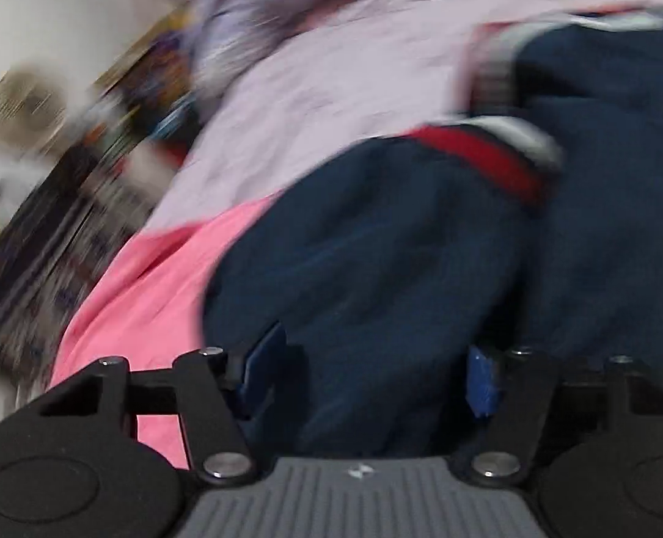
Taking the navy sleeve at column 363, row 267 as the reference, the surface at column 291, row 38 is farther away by 58.1 cm.
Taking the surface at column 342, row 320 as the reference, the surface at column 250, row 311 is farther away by 2.4 cm.
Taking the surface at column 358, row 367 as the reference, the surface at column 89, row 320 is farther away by 23.1 cm.
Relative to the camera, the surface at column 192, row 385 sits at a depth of 8.8 cm.
